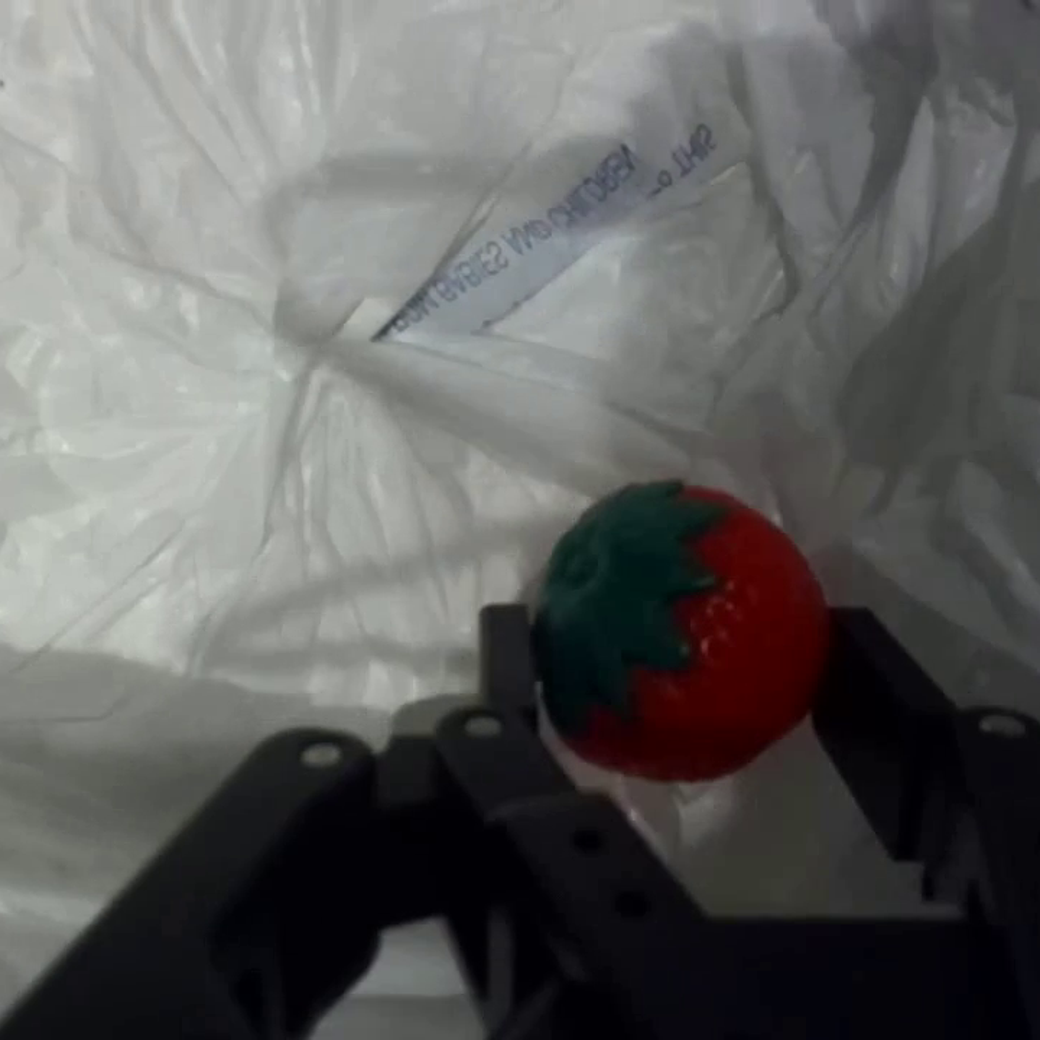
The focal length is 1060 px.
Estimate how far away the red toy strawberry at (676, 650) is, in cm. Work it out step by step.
Actual span: about 4.4 cm
Opposite edges: (651, 779), (709, 488)
Span in pixels = sqrt((709 - 651)^2 + (779 - 488)^2) = 297 px
Distance = focal length * actual span / span in pixels = 1060 * 4.4 / 297 = 15.7 cm
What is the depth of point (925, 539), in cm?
15.0
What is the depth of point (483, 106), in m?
0.192
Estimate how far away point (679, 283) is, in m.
0.199
